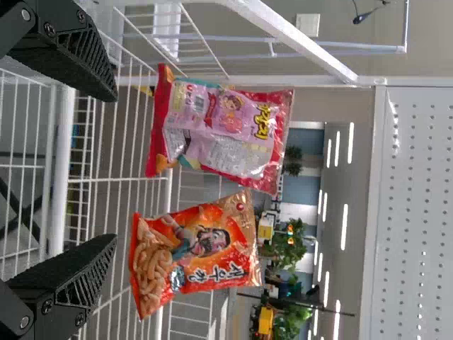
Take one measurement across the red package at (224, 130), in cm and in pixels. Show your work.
True span: about 21.1 cm
Edge pixels: (154, 120), (285, 139)
Apparent span = sqrt((285 - 154)^2 + (139 - 120)^2) = 132 px
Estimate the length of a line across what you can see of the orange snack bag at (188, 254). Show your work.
True span: about 19.9 cm
Edge pixels: (129, 267), (255, 240)
Apparent span = sqrt((255 - 129)^2 + (267 - 240)^2) = 129 px
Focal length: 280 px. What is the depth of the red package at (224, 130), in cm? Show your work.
Depth = focal length * true span / apparent span = 280 * 21.1 / 132 = 44.8 cm
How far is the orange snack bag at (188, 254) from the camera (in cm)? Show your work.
Depth = focal length * true span / apparent span = 280 * 19.9 / 129 = 43.2 cm
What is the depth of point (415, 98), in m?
0.427
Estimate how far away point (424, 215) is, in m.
0.421
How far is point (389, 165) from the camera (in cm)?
43.2
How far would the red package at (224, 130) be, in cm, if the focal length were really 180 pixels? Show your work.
Depth = focal length * true span / apparent span = 180 * 21.1 / 132 = 28.8 cm
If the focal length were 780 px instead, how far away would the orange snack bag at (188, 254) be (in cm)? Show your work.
Depth = focal length * true span / apparent span = 780 * 19.9 / 129 = 120.3 cm
